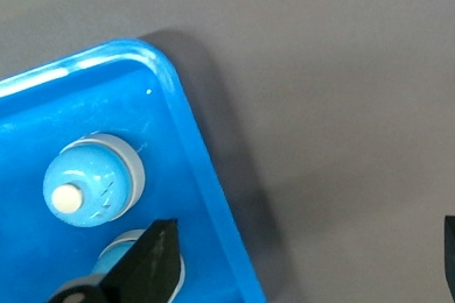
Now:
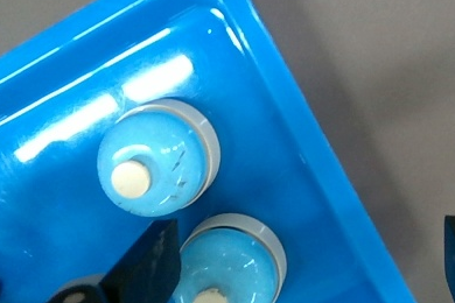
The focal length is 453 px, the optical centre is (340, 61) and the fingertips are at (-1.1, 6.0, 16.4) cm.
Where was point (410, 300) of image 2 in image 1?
out of view
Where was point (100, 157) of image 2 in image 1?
[46, 177]
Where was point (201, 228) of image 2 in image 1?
[117, 240]
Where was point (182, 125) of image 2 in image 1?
[114, 159]
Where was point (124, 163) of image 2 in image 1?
[63, 186]
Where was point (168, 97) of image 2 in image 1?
[109, 133]
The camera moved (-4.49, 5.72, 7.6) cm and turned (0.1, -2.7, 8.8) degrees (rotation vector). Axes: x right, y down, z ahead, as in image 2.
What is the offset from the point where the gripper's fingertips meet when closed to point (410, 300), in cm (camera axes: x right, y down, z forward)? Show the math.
Same point in image 1: out of view, so can't triangulate
Depth by eye ≈ 23.8 cm
Right of the camera = (x − centre x) × depth / focal length = (410 − 340) × 23.8 / 453 = 3.7 cm
Down from the camera = (y − centre y) × depth / focal length = (300 − 61) × 23.8 / 453 = 12.6 cm
Offset = (right, down, depth) − fingertips = (3.7, 12.6, 23.8) − (-1.1, 6.0, 16.4) = (4.8, 6.6, 7.4) cm
Between the fingers? no
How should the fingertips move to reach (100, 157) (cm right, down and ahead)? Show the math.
Same point in image 1: (46, 177)
Lens distortion: small
Corrected for the turn = (46, 177) rotated by (-0.1, 2.7, -8.8) degrees = (96, 215)
Shift in y = 215 − 157 = 58 px
Pixels from centre = 215 − 61 = 154 px
Depth = (focal length × move down − pixels from centre × move ahead) / shift = (453 × 5.72 − 154 × 7.6) / 58 = (2591.16 − 1170.4) / 58 = 1420.76 / 58 = 24.5 cm
Right of the camera ≈ -13.1 cm
Down from the camera ≈ 5.3 cm
Offset = (right, down, depth) − fingertips = (-13.1, 5.3, 24.5) − (-1.1, 6.0, 16.4) = (-12.0, -0.7, 8.1) cm
Between the fingers? no
